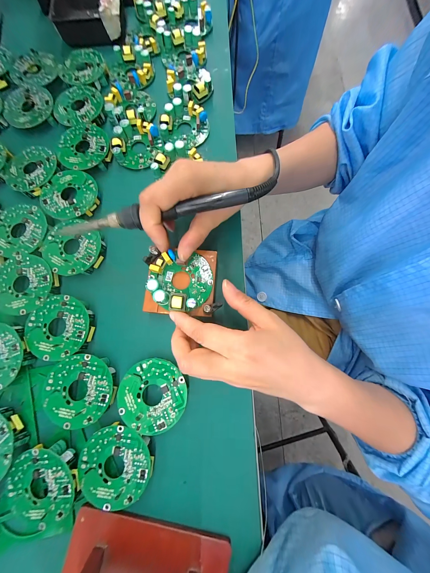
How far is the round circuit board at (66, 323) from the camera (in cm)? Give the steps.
Edges: (57, 295), (57, 361)
Actual size ≈ 7.0 cm
Size in the image = 361 - 295 = 66 px
Focal length ≈ 190 px
Distance = focal length × actual size / size in the image = 190 × 7.0 / 66 = 20.2 cm
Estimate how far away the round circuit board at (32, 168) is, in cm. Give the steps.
Edges: (46, 148), (15, 191)
Actual size ≈ 6.5 cm
Size in the image = √((46 - 15)² + (191 - 148)²) = 53 px
Distance = focal length × actual size / size in the image = 190 × 6.5 / 53 = 23.3 cm
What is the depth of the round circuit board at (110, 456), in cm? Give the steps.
Edges: (114, 424), (114, 511)
Actual size ≈ 8.1 cm
Size in the image = 511 - 424 = 87 px
Distance = focal length × actual size / size in the image = 190 × 8.1 / 87 = 17.7 cm
